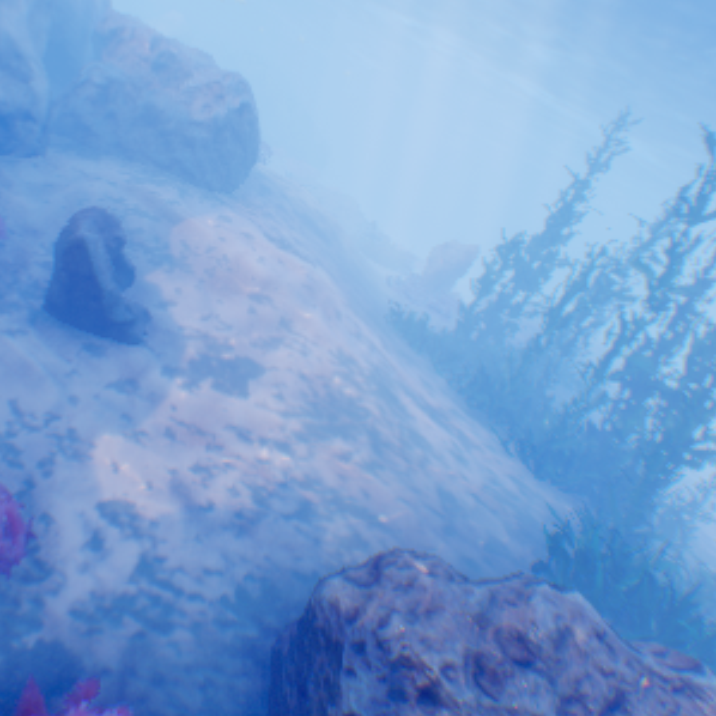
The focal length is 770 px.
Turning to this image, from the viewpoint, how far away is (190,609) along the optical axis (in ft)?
27.2

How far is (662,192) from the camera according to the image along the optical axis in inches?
2265

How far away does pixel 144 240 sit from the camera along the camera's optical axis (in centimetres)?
1392

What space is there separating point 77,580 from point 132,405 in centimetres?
273

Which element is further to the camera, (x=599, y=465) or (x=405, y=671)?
(x=599, y=465)

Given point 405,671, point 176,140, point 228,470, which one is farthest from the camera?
point 176,140

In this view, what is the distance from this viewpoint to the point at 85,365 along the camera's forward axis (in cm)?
1064

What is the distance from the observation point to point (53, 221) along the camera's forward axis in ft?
44.0

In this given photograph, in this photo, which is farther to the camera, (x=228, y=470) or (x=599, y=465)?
(x=599, y=465)

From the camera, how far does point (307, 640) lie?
726 centimetres

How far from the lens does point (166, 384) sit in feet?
35.8

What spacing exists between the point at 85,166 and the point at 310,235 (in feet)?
23.1

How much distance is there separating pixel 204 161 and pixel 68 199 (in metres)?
4.43

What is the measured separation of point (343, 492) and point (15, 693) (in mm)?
4620

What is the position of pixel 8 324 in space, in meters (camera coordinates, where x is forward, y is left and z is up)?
(10.80, 5.18, 0.49)

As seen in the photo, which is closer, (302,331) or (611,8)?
(302,331)

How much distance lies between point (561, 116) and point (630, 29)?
21754mm

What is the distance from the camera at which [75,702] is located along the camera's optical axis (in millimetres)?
6654

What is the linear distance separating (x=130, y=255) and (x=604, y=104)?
34640 mm

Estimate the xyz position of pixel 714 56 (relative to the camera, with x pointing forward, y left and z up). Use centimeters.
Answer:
(2718, -1213, 1061)

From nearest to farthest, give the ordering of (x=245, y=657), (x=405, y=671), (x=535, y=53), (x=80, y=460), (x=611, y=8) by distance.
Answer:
1. (x=405, y=671)
2. (x=245, y=657)
3. (x=80, y=460)
4. (x=611, y=8)
5. (x=535, y=53)

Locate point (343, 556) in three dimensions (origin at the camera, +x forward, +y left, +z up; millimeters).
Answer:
(9518, 265, -2149)

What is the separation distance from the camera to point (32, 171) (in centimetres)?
1423
